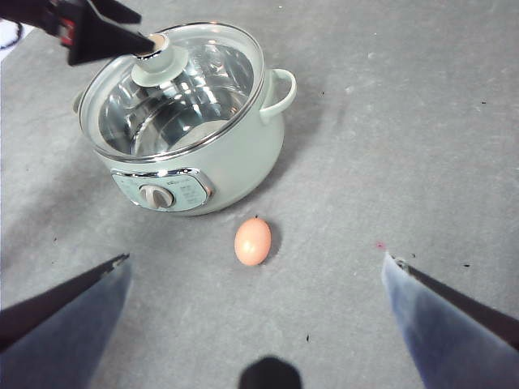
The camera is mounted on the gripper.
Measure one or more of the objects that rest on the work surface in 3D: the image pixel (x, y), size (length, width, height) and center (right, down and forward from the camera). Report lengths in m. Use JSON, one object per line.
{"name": "orange egg", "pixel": [252, 244], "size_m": [0.052, 0.039, 0.037], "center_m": [-0.005, 0.060, 0.432]}

